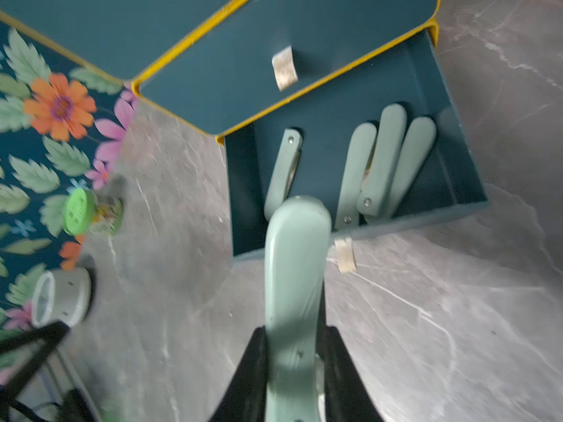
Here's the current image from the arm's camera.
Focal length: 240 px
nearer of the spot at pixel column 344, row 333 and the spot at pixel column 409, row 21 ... The spot at pixel column 409, row 21.
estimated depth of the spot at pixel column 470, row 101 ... 19.5 centimetres.
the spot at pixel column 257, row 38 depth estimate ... 13.4 centimetres.
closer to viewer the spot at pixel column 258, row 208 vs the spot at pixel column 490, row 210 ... The spot at pixel column 490, row 210.
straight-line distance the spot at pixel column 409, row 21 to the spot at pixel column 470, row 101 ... 10.1 centimetres.
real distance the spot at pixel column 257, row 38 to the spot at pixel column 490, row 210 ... 20.1 centimetres.
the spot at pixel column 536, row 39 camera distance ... 18.0 centimetres.
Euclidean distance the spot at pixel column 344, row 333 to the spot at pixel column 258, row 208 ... 14.0 centimetres.
